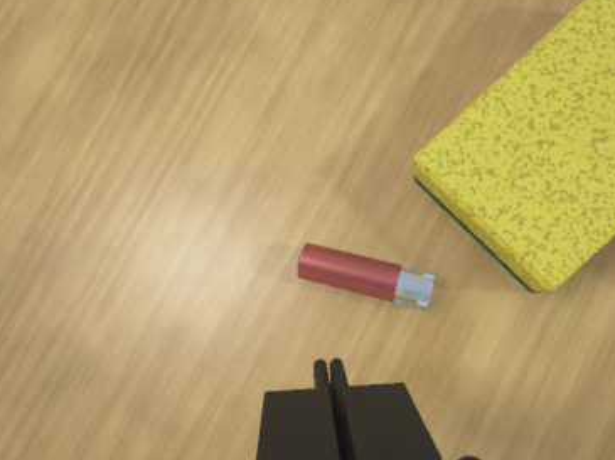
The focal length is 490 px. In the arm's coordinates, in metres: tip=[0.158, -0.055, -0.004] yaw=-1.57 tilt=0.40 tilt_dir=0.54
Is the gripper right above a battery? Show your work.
Battery: pixel (366, 275)
Where the gripper would land: (354, 373)
Error right in the image ~ 0.009 m
Error up in the image ~ 0.035 m
Image right, in the arm's axes = (cos(yaw), sin(yaw)) = (cos(-1.57), sin(-1.57)) = (0.001, -1.000)
Image up, in the arm's axes = (-sin(yaw), cos(yaw)) = (1.000, 0.001)
Move = error right * image right + error up * image up = 0.009 * (0.001, -1.000) + 0.035 * (1.000, 0.001) = (0.035, -0.009) m
Target = tip + move = (0.158, -0.055) + (0.035, -0.009) = (0.193, -0.064) m
Length of the move = sqrt(0.035**2 + (-0.009)**2) = 0.036 m
Lined up (within 0.02 m)? 0.036 >= 0.02, so no
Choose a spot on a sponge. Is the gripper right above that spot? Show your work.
Sponge: pixel (585, 133)
Where the gripper would land: (354, 373)
Error right in the image ~ 0.086 m
Error up in the image ~ 0.076 m
Image right, in the arm's axes = (cos(yaw), sin(yaw)) = (cos(-1.57), sin(-1.57)) = (0.001, -1.000)
Image up, in the arm's axes = (-sin(yaw), cos(yaw)) = (1.000, 0.001)
Move = error right * image right + error up * image up = 0.086 * (0.001, -1.000) + 0.076 * (1.000, 0.001) = (0.076, -0.086) m
Target = tip + move = (0.158, -0.055) + (0.076, -0.086) = (0.234, -0.141) m
Length of the move = sqrt(0.076**2 + (-0.086)**2) = 0.115 m
Lined up (within 0.02 m)? 0.115 >= 0.02, so no
